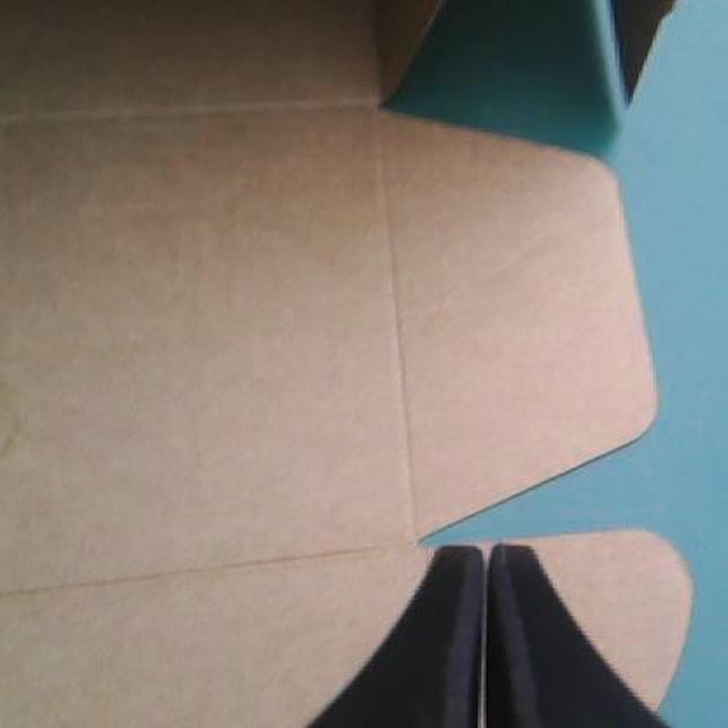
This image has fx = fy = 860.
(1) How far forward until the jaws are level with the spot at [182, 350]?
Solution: 7.4 inches
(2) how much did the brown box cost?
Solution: can't tell from the photo
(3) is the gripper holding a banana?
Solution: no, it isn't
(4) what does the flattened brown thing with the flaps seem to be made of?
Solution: it looks like it's made of cardboard.
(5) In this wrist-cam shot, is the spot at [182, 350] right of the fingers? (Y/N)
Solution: N
